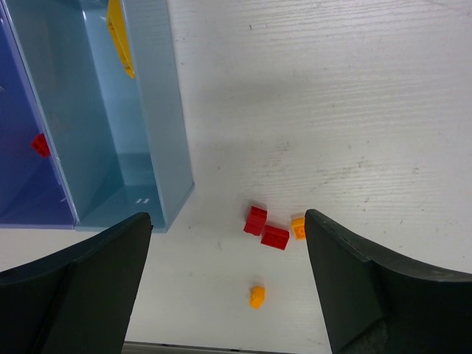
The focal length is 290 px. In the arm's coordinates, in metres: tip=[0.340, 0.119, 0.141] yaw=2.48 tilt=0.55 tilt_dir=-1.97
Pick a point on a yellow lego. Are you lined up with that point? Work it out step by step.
Yellow lego: pixel (299, 223)
Spot straight below the gripper: (252, 157)
Gap right in the picture ~ 0.044 m
Gap up in the picture ~ -0.060 m
Picture right, in the arm's axes = (cos(yaw), sin(yaw)) = (cos(2.48), sin(2.48)) = (-0.789, 0.614)
Picture up, in the arm's axes = (-sin(yaw), cos(yaw)) = (-0.614, -0.789)
Move = gap right * picture right + gap up * picture up = 0.044 * (-0.789, 0.614) + (-0.060) * (-0.614, -0.789) = (0.002, 0.074) m
Target = tip + move = (0.340, 0.119) + (0.002, 0.074) = (0.342, 0.193) m
Distance to move = sqrt(0.002**2 + 0.074**2) = 0.074 m
Lined up (within 0.02 m)? 0.074 >= 0.02, so no
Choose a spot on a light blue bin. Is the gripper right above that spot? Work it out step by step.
Light blue bin: pixel (115, 127)
Spot straight below the gripper: (252, 157)
Gap right in the picture ~ -0.121 m
Gap up in the picture ~ 0.026 m
Picture right, in the arm's axes = (cos(yaw), sin(yaw)) = (cos(2.48), sin(2.48)) = (-0.789, 0.614)
Picture up, in the arm's axes = (-sin(yaw), cos(yaw)) = (-0.614, -0.789)
Move = gap right * picture right + gap up * picture up = -0.121 * (-0.789, 0.614) + 0.026 * (-0.614, -0.789) = (0.080, -0.095) m
Target = tip + move = (0.340, 0.119) + (0.080, -0.095) = (0.420, 0.024) m
Distance to move = sqrt(0.080**2 + (-0.095)**2) = 0.124 m
Lined up (within 0.02 m)? 0.124 >= 0.02, so no
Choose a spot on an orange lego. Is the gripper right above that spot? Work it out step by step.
Orange lego: pixel (258, 291)
Spot straight below the gripper: (252, 157)
Gap right in the picture ~ 0.007 m
Gap up in the picture ~ -0.148 m
Picture right, in the arm's axes = (cos(yaw), sin(yaw)) = (cos(2.48), sin(2.48)) = (-0.789, 0.614)
Picture up, in the arm's axes = (-sin(yaw), cos(yaw)) = (-0.614, -0.789)
Move = gap right * picture right + gap up * picture up = 0.007 * (-0.789, 0.614) + (-0.148) * (-0.614, -0.789) = (0.085, 0.121) m
Target = tip + move = (0.340, 0.119) + (0.085, 0.121) = (0.425, 0.240) m
Distance to move = sqrt(0.085**2 + 0.121**2) = 0.148 m
Lined up (within 0.02 m)? 0.148 >= 0.02, so no
